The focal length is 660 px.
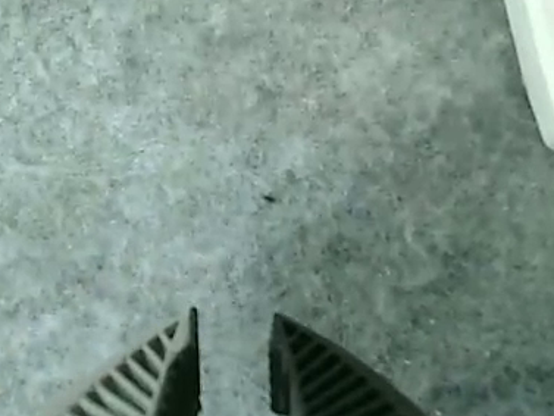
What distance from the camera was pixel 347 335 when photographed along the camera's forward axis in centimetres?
15.6

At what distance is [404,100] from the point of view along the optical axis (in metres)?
0.165

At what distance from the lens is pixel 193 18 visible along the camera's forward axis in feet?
0.589

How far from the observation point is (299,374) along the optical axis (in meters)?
0.113

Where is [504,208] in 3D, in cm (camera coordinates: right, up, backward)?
(5.3, 0.0, -15.6)

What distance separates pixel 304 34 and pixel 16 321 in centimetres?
10.5

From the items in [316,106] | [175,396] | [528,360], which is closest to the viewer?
[175,396]

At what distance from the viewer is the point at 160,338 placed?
0.390ft

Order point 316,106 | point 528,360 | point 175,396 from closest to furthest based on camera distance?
1. point 175,396
2. point 528,360
3. point 316,106

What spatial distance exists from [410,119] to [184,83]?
0.196ft

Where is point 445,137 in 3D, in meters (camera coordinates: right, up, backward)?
(0.041, 0.017, -0.161)

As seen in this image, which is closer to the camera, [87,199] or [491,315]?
[491,315]

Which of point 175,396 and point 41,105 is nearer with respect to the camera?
point 175,396

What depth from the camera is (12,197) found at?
0.585 feet

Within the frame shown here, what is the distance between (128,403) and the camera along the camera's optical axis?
0.327 ft

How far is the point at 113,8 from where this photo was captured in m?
0.185

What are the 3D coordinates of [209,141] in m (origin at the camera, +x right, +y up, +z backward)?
(-0.018, 0.017, -0.172)

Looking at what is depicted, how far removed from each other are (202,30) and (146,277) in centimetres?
6.7

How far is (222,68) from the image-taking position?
0.175m

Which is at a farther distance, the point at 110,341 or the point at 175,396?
the point at 110,341

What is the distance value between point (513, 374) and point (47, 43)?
0.148 meters

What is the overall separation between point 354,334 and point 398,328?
1.0 cm

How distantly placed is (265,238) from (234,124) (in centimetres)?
3.1
